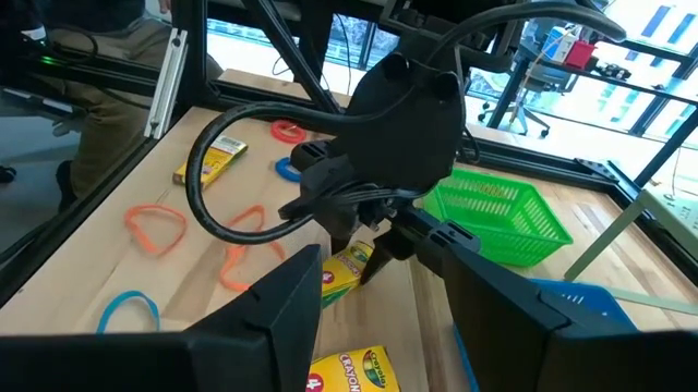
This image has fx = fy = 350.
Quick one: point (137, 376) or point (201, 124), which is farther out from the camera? point (201, 124)
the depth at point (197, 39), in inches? around 19.0 inches
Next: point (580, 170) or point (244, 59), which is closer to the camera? point (580, 170)
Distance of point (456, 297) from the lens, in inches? around 3.7 inches
